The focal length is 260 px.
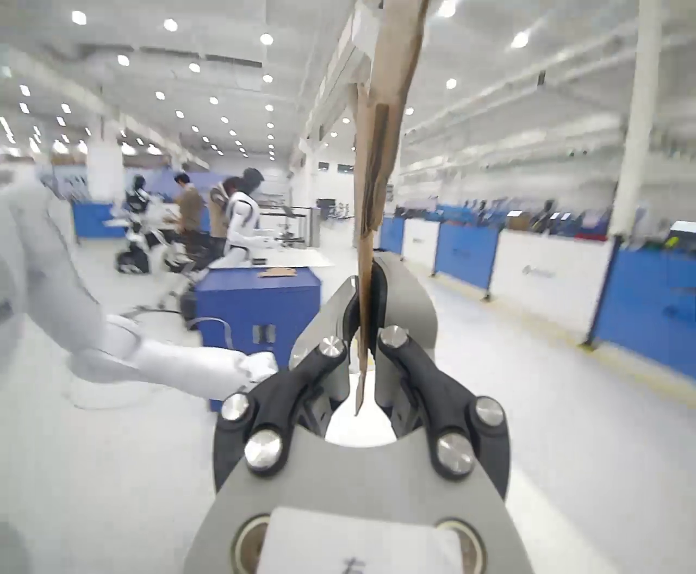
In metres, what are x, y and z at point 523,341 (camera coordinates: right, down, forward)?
(1.858, 0.703, 2.945)

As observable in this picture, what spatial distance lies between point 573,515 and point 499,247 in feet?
11.29

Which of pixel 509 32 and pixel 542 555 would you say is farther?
pixel 509 32

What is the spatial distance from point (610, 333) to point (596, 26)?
153.15 inches

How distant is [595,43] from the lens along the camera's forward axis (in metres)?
3.14

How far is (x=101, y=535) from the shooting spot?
0.80 m

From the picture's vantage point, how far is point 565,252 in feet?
10.09

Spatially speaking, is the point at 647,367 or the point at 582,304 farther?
the point at 582,304

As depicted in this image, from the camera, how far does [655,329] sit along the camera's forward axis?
2276 mm

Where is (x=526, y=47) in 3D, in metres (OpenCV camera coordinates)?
(2.608, -3.644, 3.861)

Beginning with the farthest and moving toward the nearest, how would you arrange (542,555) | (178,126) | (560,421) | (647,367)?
(178,126), (647,367), (560,421), (542,555)

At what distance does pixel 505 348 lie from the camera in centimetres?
280.2

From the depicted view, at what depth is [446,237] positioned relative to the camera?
5.08m

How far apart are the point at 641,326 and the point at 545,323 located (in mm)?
1038

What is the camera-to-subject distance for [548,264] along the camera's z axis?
10.800ft

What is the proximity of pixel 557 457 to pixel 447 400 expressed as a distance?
6.885 feet

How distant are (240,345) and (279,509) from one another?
1487 millimetres

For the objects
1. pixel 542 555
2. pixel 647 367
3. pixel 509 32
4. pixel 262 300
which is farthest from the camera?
pixel 509 32

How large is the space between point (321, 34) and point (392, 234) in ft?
13.45

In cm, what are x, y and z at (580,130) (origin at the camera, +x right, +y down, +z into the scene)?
(338.8, -228.0, 385.7)

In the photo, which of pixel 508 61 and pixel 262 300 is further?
pixel 508 61

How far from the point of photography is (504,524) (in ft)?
0.16

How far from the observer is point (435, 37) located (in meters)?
3.87
